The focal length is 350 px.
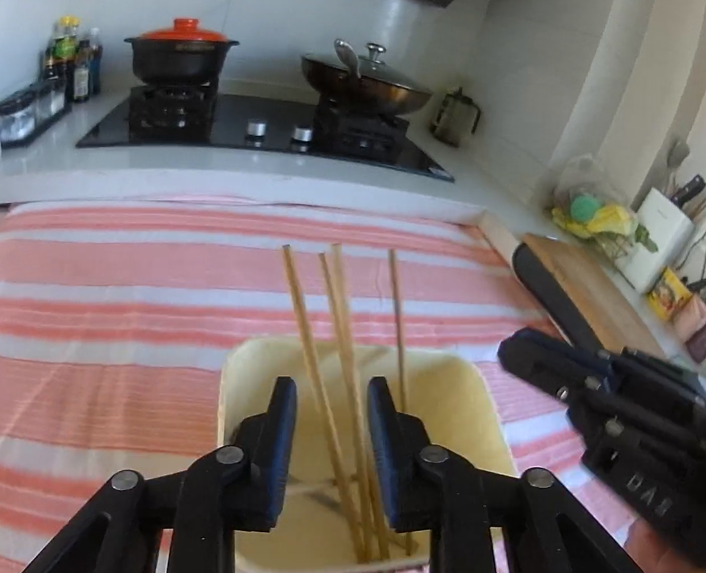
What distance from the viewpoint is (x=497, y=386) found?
1.246ft

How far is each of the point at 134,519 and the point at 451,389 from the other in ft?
0.671

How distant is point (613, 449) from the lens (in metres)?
0.086

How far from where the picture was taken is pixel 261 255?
43.3cm

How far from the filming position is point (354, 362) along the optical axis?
0.194 metres

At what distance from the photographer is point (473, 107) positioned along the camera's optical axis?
37.05 inches

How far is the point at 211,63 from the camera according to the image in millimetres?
566

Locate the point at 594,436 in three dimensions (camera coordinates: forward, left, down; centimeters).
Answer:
(9.3, -8.5, 5.1)

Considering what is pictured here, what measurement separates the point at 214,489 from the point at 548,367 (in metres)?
0.136

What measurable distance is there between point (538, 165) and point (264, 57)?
79.9cm

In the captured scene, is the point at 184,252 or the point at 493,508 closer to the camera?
the point at 493,508

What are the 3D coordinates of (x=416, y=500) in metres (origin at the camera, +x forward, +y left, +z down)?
(0.067, -0.015, 0.048)

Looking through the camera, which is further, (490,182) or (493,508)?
(490,182)

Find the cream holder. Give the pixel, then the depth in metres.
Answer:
[469,405], 0.209 metres

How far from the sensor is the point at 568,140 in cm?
70.9

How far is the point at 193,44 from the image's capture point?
1.633ft

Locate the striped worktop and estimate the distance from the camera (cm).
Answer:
(94,320), 28.1 cm

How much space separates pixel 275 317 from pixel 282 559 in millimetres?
240

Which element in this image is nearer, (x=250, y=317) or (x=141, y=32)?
(x=250, y=317)
